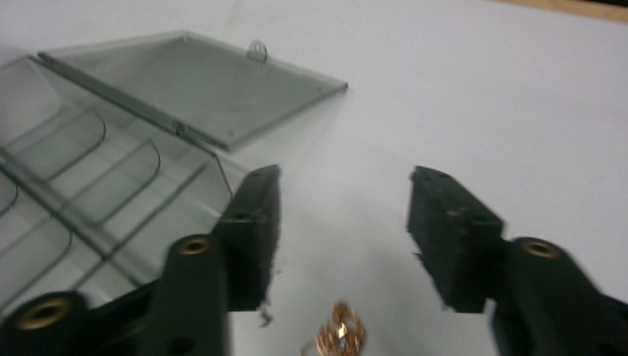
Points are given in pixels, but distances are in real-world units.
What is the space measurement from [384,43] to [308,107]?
105 mm

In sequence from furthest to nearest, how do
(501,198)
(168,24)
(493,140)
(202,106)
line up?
(168,24)
(202,106)
(493,140)
(501,198)

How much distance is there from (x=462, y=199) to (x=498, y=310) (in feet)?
0.084

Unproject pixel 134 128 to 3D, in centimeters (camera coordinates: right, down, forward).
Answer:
(-12.8, -3.5, 22.8)

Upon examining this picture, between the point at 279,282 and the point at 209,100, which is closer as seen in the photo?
the point at 279,282

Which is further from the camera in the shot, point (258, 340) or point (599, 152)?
point (599, 152)

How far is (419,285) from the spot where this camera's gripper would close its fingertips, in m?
0.072

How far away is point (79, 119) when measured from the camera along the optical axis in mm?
241

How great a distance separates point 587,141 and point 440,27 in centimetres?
15.9

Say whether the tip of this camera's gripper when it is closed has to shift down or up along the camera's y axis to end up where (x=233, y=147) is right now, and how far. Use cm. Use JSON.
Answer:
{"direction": "up", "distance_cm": 2.6}

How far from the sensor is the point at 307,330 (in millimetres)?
142

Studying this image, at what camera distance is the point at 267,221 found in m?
0.082

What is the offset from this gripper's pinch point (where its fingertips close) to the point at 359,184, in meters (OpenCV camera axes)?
(0.018, -0.002, 0.077)

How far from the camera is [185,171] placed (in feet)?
0.661

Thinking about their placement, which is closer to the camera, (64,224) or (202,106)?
(64,224)

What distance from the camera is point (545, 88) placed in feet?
0.763

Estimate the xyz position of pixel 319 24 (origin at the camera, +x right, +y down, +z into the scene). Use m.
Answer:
(0.006, -0.148, 0.311)

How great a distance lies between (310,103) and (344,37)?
3.79 inches

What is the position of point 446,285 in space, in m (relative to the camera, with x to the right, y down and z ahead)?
(0.032, 0.026, 0.077)

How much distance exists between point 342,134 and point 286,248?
0.290ft

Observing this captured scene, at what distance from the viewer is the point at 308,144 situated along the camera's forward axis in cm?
21.2

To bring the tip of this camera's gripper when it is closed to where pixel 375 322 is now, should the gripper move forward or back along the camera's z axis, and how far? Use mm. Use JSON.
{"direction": "forward", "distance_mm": 30}

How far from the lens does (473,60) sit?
0.852 ft

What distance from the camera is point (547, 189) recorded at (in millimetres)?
179

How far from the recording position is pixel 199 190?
0.192 meters

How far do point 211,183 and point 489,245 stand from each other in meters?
0.161

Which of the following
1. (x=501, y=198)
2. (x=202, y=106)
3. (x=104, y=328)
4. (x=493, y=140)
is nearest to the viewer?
(x=104, y=328)
